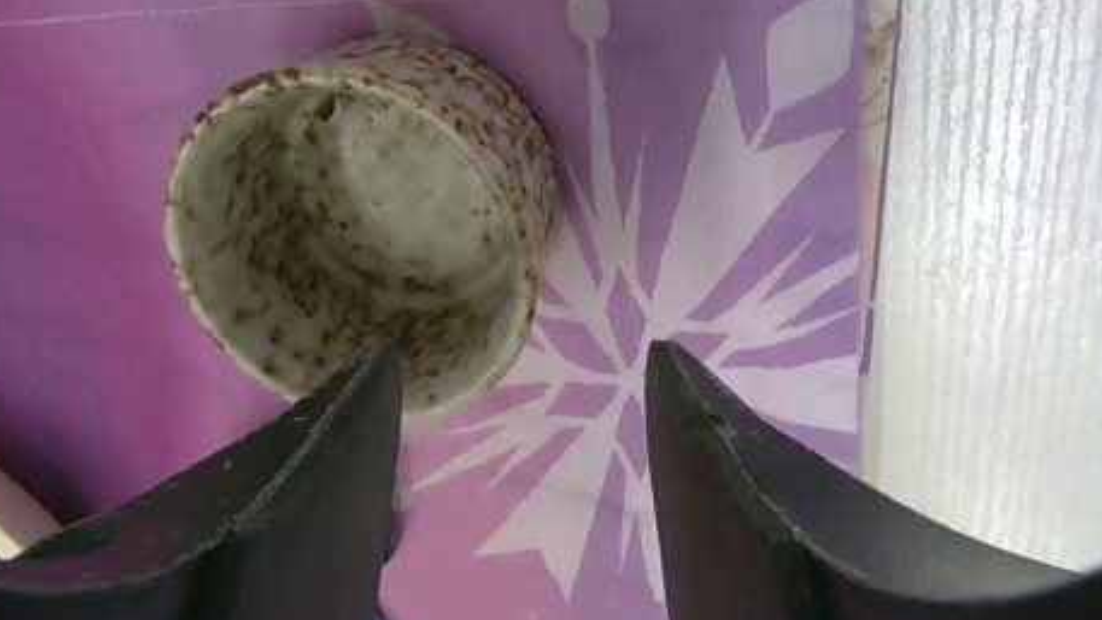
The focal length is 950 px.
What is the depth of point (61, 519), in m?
0.27
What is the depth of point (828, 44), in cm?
17.3
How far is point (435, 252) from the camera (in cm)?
20.5
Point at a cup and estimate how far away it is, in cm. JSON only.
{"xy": [360, 199], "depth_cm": 20.4}
